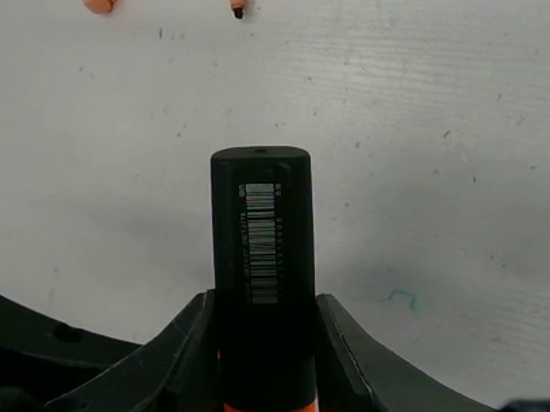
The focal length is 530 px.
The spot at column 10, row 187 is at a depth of 42.8 centimetres.
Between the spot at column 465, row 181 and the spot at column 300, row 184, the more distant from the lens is the spot at column 465, row 181.
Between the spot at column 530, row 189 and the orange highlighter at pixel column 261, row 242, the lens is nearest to the orange highlighter at pixel column 261, row 242.
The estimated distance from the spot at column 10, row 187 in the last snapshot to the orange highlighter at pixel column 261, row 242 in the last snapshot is 36.8 centimetres.
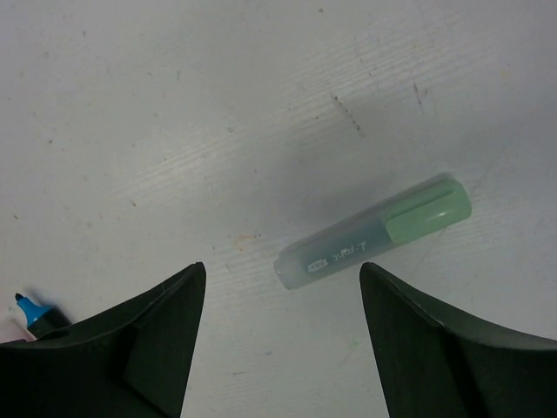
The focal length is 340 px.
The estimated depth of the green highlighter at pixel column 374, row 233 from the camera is 19.7 centimetres.
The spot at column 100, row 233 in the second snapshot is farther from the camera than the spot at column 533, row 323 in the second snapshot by 4.7 centimetres.
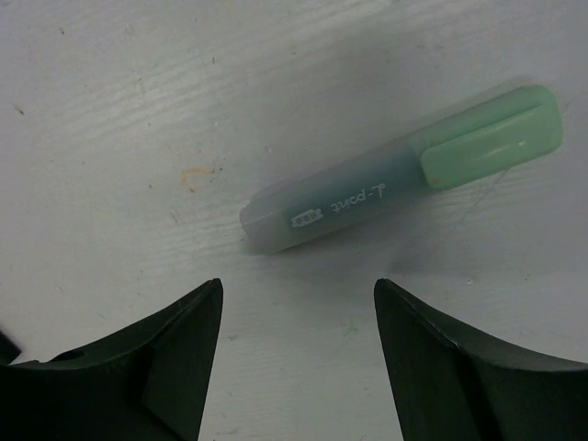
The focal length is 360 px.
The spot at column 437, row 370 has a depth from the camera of 8.2 centimetres.
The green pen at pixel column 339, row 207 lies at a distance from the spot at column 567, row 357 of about 13.0 centimetres.
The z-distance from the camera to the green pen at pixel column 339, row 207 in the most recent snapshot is 13.8 centimetres.
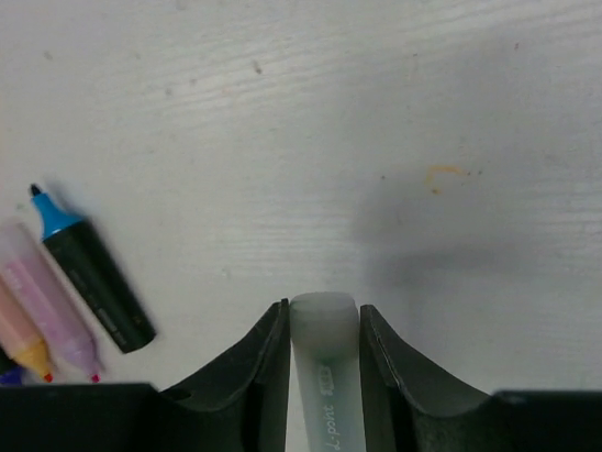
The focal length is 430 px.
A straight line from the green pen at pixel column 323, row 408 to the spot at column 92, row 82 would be 17.2 centimetres long.
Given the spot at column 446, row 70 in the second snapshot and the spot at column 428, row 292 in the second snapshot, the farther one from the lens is the spot at column 428, row 292 in the second snapshot.
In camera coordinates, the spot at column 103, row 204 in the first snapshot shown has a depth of 37.1 centimetres.
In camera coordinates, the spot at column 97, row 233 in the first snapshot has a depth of 37.6 centimetres.
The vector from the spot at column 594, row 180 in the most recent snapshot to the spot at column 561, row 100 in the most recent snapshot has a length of 2.9 centimetres.
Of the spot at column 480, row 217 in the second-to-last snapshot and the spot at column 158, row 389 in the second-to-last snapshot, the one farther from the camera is the spot at column 480, row 217 in the second-to-last snapshot.
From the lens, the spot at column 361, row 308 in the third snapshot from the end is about 22.4 centimetres away.
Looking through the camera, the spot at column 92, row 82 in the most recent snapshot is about 20.2 centimetres away.
